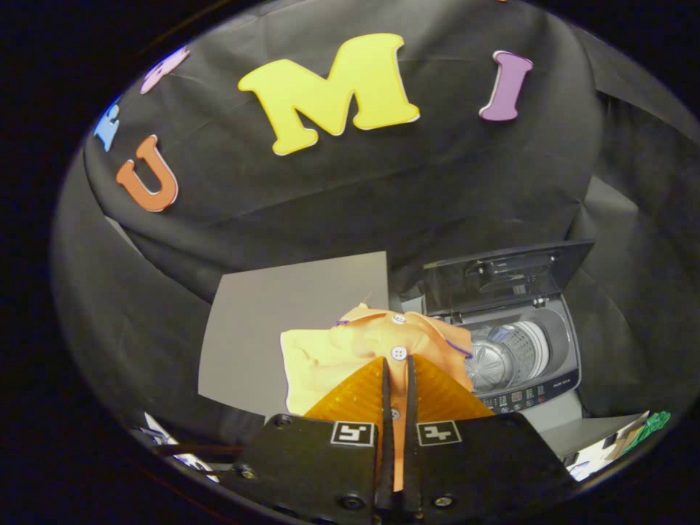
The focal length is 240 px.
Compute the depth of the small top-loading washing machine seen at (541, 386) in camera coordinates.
33.4 cm
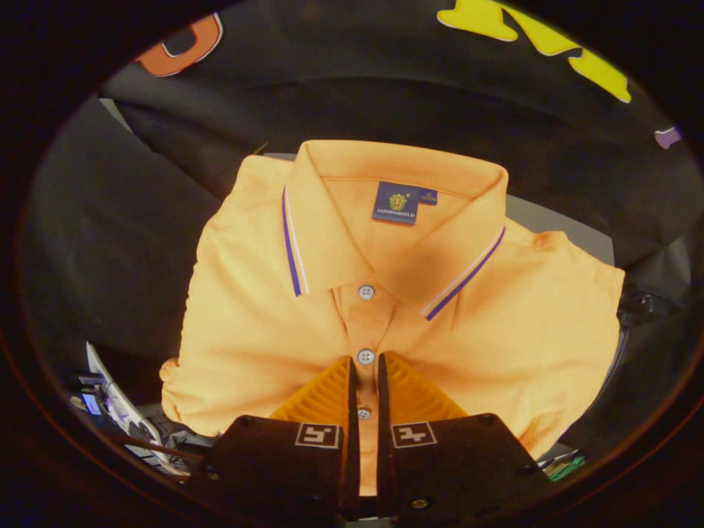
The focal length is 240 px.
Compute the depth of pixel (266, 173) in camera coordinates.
17.1 cm
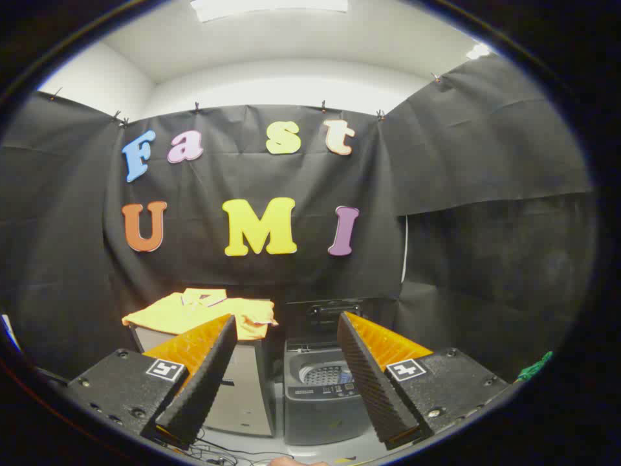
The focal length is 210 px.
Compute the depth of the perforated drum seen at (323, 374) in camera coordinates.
61.6 cm
